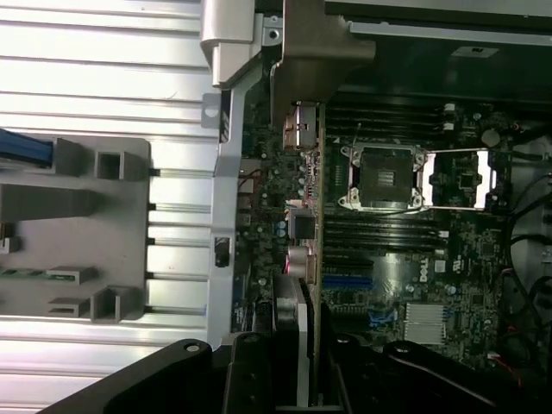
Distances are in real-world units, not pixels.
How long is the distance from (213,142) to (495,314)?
0.37 meters

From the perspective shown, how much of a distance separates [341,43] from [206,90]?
1.069 feet

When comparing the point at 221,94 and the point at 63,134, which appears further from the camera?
the point at 63,134

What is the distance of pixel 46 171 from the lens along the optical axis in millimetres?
344

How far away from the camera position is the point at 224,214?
0.729 ft

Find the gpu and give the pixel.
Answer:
(304, 233)

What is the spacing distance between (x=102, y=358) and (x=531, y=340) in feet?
1.59

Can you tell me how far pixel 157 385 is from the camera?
0.283ft

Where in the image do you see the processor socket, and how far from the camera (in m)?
(385,177), 0.371 m

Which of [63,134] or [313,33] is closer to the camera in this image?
[313,33]

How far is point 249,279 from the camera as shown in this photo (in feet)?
1.23

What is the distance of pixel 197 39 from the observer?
1.265 feet

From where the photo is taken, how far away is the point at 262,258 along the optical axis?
0.37 meters

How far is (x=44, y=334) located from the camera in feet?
1.29

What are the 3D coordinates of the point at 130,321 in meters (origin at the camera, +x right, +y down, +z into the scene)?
(-0.168, 0.128, 0.393)

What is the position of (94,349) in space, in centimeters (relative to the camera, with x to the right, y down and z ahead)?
(-21.1, 16.2, 39.3)

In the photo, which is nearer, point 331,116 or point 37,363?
point 331,116

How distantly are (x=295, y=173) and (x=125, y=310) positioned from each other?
0.771 feet

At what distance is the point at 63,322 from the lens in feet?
1.29
